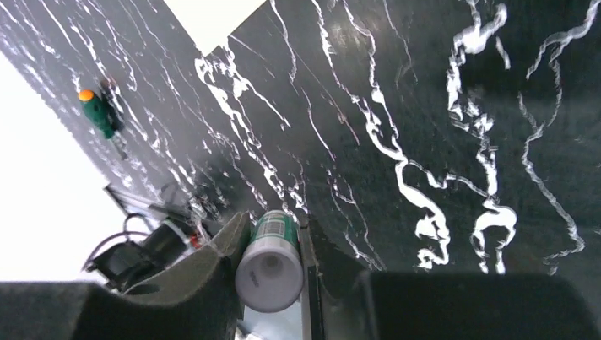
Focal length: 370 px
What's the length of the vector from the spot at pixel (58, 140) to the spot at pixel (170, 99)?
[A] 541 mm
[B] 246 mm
[A]
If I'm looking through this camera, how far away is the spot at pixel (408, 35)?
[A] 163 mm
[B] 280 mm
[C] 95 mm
[A]
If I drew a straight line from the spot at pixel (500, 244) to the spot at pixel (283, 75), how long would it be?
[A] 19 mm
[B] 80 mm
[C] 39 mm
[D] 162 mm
[D]
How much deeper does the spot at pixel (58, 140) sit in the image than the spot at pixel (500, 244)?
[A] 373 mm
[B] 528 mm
[B]
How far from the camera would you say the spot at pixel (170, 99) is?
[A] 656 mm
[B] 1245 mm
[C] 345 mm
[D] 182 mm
[C]
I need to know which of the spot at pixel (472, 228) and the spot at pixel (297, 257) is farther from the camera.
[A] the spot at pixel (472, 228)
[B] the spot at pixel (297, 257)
[A]
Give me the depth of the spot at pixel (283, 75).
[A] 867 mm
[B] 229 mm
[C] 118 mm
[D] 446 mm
[B]
